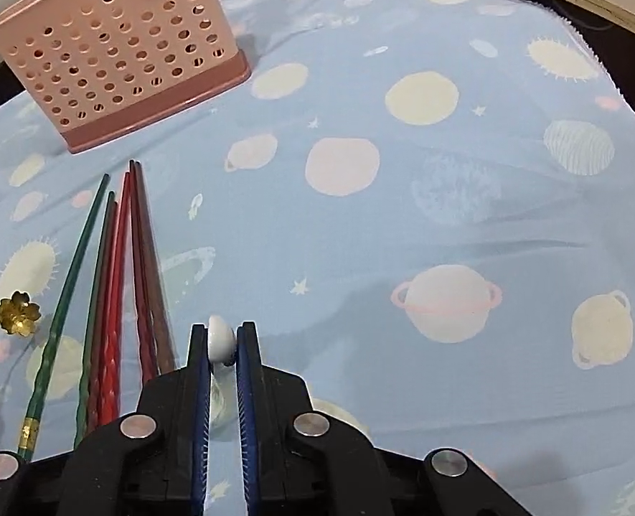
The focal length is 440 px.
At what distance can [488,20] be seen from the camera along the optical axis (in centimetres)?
33.2

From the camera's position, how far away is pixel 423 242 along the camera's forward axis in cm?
22.9

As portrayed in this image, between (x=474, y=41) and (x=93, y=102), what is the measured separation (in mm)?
323

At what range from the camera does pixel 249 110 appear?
12.83 inches

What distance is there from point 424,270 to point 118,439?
178 millimetres

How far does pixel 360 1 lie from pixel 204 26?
0.173 metres

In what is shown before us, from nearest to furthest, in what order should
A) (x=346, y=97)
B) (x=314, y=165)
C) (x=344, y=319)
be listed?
(x=344, y=319) → (x=314, y=165) → (x=346, y=97)

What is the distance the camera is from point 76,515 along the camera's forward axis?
0.048 metres

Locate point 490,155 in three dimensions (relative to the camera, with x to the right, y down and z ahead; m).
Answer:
(0.106, -0.059, 0.250)

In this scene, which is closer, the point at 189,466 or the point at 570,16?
the point at 189,466

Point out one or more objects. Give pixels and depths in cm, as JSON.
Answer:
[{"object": "gold flower spoon", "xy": [17, 315], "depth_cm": 22.1}]

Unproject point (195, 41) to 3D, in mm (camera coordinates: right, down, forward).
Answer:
(-92, -174, 317)

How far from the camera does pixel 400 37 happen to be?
0.338 metres

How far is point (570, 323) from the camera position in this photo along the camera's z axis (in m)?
0.185

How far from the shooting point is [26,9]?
0.239 meters

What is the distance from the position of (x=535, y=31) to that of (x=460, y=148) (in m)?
0.171

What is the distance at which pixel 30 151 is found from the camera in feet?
1.270

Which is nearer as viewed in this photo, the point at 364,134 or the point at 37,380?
the point at 37,380
